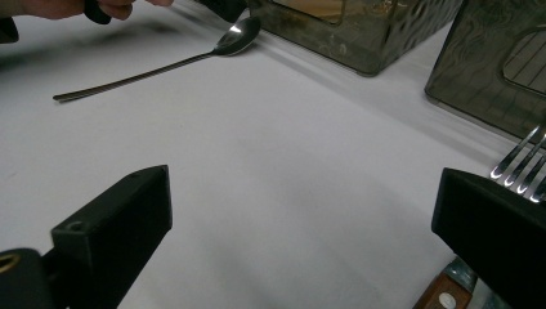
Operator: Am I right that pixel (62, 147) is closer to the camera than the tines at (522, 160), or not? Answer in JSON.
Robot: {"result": false}
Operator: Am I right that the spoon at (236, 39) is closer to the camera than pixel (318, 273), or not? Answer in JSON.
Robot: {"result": false}
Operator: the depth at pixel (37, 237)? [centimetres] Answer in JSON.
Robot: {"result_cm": 14.6}
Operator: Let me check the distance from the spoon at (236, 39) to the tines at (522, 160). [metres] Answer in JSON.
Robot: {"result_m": 0.222}
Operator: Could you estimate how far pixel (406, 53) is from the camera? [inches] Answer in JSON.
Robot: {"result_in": 9.4}
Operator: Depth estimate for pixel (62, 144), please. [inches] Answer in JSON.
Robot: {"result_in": 7.5}
